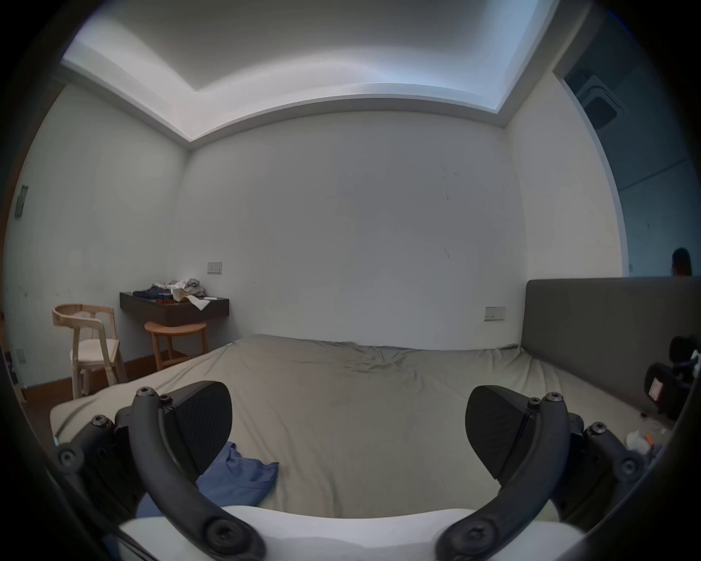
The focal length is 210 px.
Estimate the distance between the camera and the dark shelf at (173, 308). A rough figure will do.
=> approx. 99 cm
Range to the surface at (332, 299)? A rough figure will do.
=> approx. 139 cm
what is distance of the round stool at (176, 329) to the camera
A rough figure will do.
=> approx. 94 cm
How far off is the surface at (343, 444) from whoever took this picture? A rough figure will do.
=> approx. 45 cm
Give the depth of the surface at (511, 267) relative to the camera. A rough figure will do.
=> approx. 119 cm
Need depth of the surface at (449, 400) from the camera. A rough figure will do.
=> approx. 66 cm
